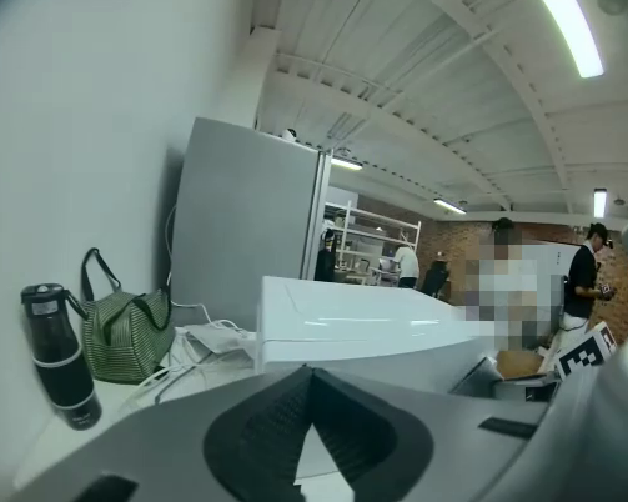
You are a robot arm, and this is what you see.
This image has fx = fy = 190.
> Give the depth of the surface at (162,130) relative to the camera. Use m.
0.61
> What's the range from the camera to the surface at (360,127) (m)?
2.93
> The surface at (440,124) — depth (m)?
2.44
